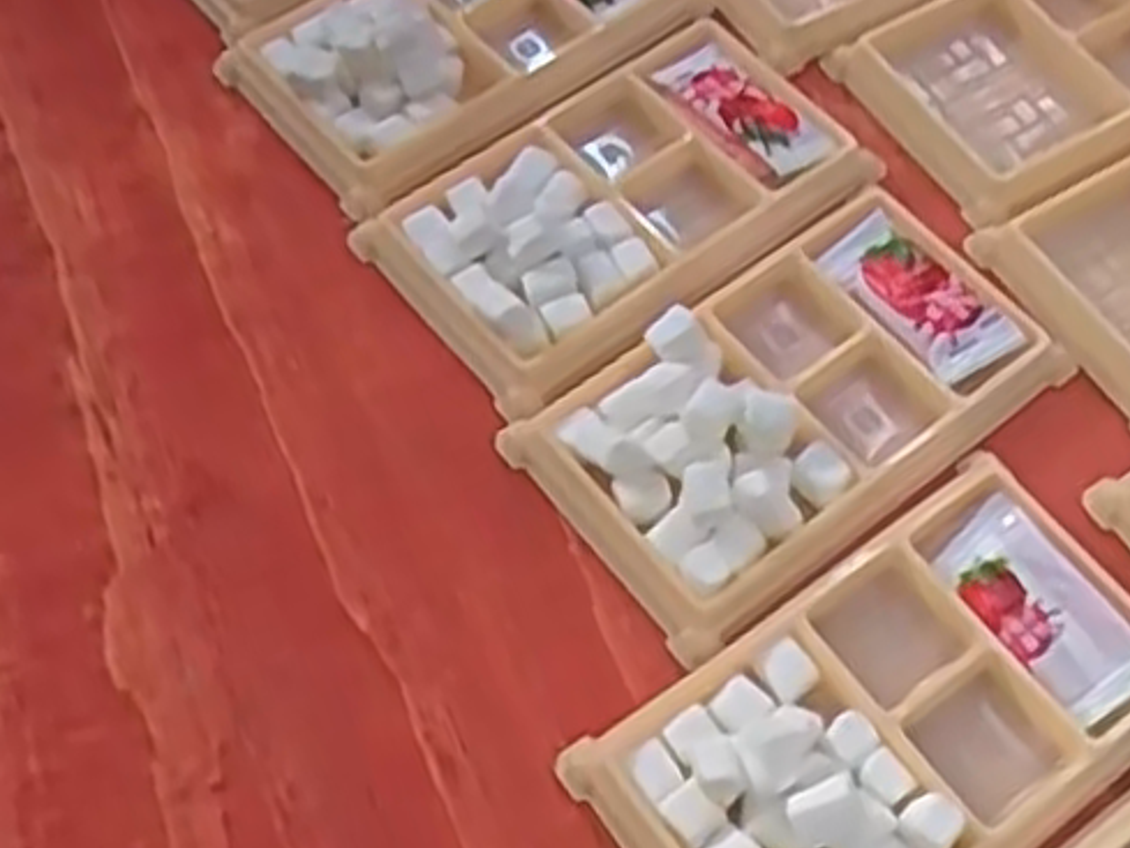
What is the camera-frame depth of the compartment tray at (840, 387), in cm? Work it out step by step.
Edge pixels: (596, 552), (969, 263)
True size across the line of sight ≈ 12.3 cm
Apparent size = √((969 - 596)² + (552 - 263)²) = 472 px
Focal length ≈ 1460 px
Distance = focal length · true size / apparent size = 1460 · 12.3 / 472 = 38.0 cm
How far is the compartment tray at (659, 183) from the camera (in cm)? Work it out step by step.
Edge pixels: (432, 328), (788, 84)
True size across the line of sight ≈ 12.5 cm
Apparent size = √((788 - 432)² + (328 - 84)²) = 432 px
Distance = focal length · true size / apparent size = 1460 · 12.5 / 432 = 42.2 cm
